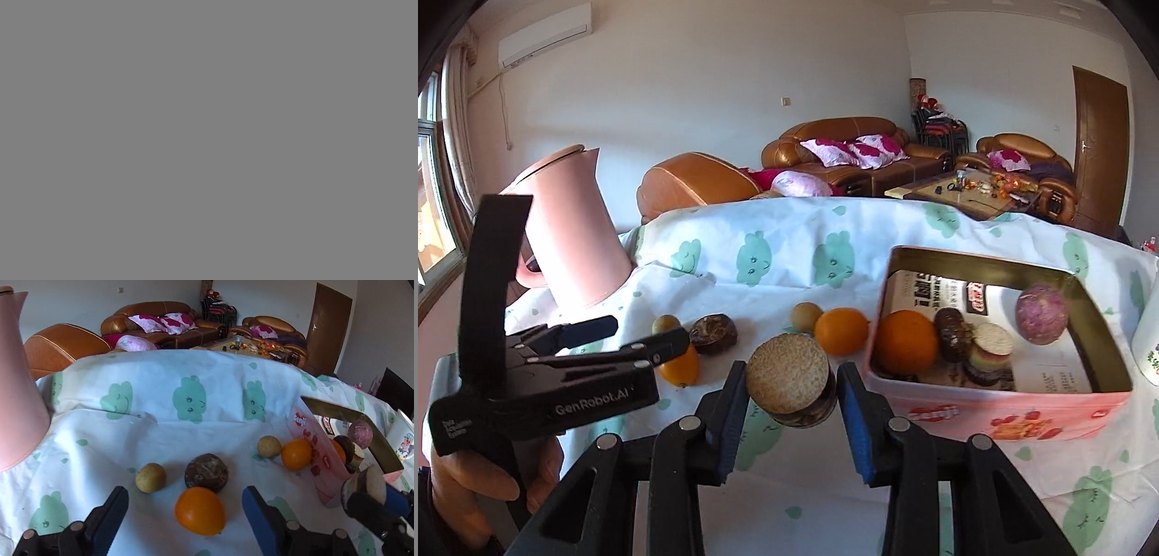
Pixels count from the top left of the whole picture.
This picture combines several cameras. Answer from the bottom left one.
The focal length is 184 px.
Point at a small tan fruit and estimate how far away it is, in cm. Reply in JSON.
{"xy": [150, 477], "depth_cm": 14.5}
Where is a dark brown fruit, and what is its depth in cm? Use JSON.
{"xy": [207, 473], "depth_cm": 15.0}
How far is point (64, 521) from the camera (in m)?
0.12
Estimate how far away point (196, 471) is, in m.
0.15
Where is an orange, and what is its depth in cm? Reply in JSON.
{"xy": [201, 512], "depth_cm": 11.8}
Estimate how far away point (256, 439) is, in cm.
21.1
